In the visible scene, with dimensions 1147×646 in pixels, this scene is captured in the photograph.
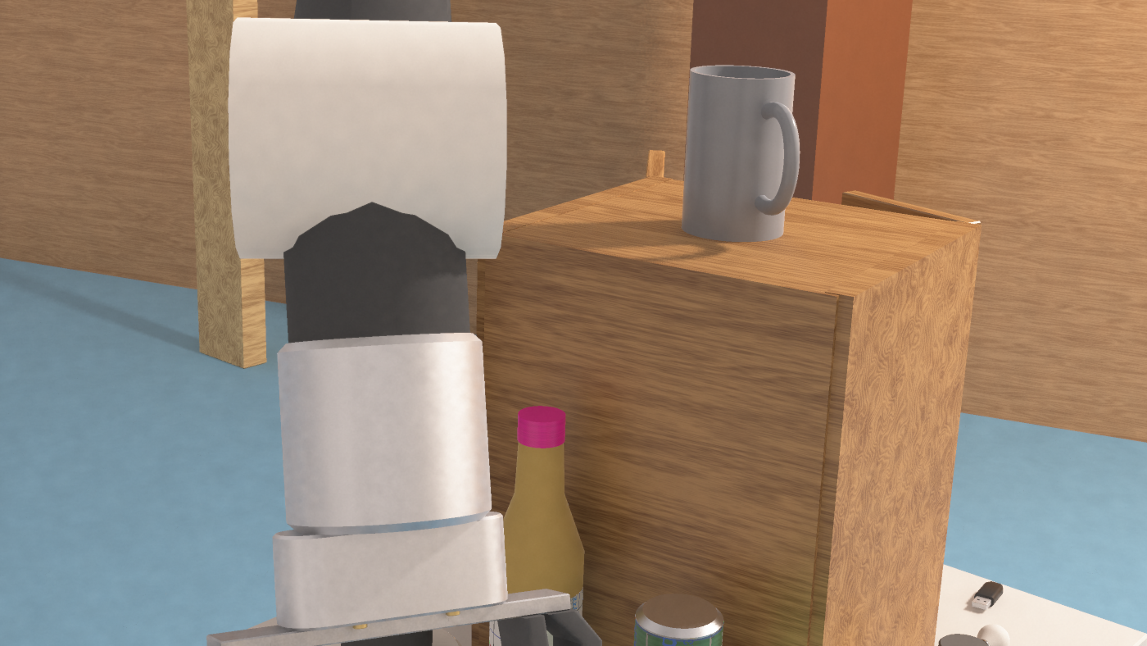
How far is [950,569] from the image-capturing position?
1.292 meters

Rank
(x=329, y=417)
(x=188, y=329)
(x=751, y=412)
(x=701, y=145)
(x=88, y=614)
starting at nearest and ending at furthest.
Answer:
(x=329, y=417)
(x=751, y=412)
(x=701, y=145)
(x=88, y=614)
(x=188, y=329)

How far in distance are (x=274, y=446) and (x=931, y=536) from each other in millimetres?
2598

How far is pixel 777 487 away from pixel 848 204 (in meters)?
0.316

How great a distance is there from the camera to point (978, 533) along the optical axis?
125.14 inches

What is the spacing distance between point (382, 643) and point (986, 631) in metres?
0.455

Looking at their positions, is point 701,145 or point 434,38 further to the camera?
point 701,145

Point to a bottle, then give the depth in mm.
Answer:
(541, 516), 953 mm

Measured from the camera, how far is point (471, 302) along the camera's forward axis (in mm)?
4381

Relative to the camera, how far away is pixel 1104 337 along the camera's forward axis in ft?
12.164

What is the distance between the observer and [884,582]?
102.1 cm

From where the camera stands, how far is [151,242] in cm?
478.1

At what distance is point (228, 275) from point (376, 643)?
10.150 feet

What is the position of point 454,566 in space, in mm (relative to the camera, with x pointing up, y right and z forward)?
(-84, -41, 526)

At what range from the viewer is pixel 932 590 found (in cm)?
112.8

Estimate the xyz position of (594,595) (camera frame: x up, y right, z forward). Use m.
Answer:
(-0.182, 0.014, 1.016)

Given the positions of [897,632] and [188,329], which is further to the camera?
[188,329]

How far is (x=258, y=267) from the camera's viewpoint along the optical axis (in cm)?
399.6
